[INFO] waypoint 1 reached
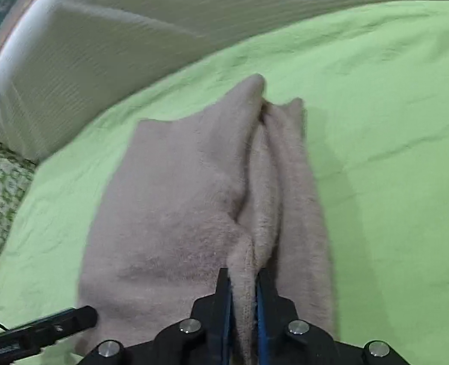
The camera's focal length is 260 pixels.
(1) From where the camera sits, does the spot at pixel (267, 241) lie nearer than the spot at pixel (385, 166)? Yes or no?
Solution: yes
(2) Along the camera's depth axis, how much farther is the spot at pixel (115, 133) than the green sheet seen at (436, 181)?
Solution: about 345 millimeters
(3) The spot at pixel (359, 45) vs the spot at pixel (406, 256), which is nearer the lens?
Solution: the spot at pixel (406, 256)
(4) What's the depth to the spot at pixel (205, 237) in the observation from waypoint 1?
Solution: about 139 millimeters
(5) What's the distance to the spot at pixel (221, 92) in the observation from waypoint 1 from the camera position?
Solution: about 369 millimeters
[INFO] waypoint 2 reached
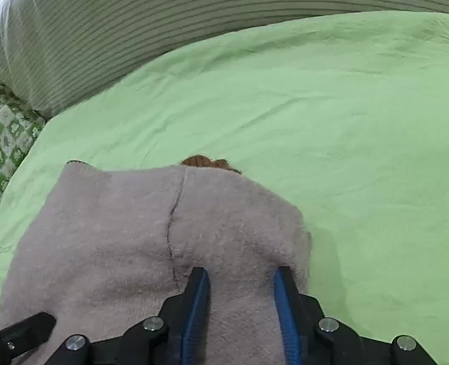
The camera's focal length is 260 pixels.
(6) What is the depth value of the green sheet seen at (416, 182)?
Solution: about 129 millimeters
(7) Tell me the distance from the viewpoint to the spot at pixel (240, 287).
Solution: about 107 millimeters
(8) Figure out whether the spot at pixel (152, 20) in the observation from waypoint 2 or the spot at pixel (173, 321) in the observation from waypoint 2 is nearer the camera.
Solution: the spot at pixel (173, 321) in the observation from waypoint 2
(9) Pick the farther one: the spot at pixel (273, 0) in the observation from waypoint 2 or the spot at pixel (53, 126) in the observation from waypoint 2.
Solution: the spot at pixel (53, 126) in the observation from waypoint 2
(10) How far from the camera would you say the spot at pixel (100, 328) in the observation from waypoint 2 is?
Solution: about 109 millimeters
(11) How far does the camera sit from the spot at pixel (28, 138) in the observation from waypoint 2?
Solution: about 461 millimeters
